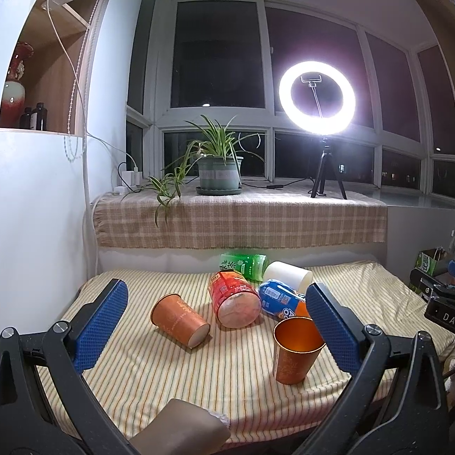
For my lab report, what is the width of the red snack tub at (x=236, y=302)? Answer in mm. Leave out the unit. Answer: 80
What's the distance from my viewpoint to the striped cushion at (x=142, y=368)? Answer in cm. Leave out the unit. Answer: 26
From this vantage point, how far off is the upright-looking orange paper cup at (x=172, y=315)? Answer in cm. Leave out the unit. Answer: 32
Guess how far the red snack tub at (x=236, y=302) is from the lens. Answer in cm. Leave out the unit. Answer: 34
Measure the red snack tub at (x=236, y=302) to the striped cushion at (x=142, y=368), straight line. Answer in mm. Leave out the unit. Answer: 188
